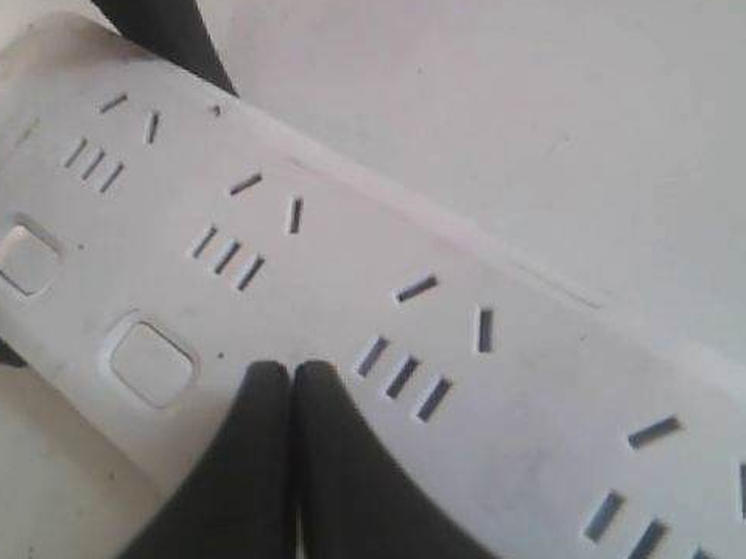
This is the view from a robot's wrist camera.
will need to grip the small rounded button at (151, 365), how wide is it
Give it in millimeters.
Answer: approx. 10 mm
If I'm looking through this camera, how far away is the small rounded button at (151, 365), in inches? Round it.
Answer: approx. 5 in
